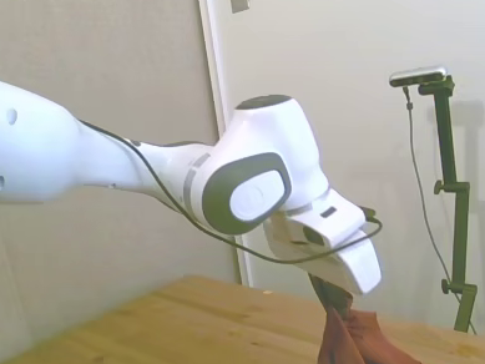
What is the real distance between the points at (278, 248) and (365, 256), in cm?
17.1
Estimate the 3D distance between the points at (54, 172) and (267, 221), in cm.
34.4
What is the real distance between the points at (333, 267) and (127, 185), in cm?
27.5
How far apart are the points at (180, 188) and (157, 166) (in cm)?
5.1
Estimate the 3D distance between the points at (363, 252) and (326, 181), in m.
0.10
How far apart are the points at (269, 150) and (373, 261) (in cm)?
18.8
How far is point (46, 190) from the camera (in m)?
0.44
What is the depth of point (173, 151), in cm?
62.1
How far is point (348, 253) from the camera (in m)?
0.59
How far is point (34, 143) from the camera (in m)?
0.41
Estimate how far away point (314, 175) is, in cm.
60.5
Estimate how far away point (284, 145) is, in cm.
56.9
